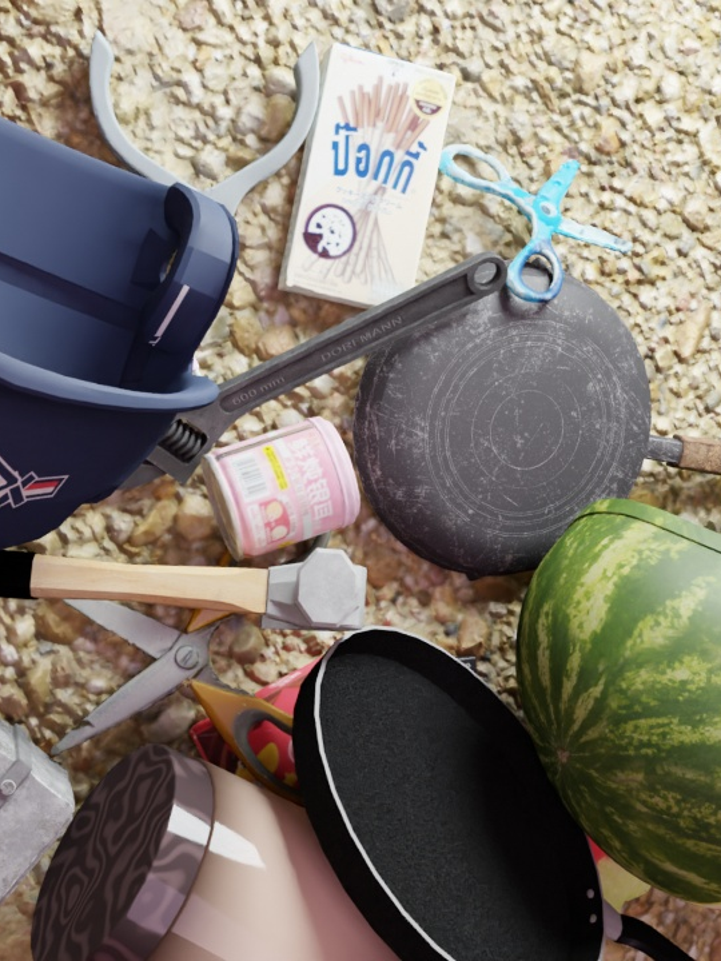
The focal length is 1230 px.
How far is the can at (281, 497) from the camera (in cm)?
71.5
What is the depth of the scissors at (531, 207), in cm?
75.7
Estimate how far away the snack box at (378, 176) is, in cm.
75.0
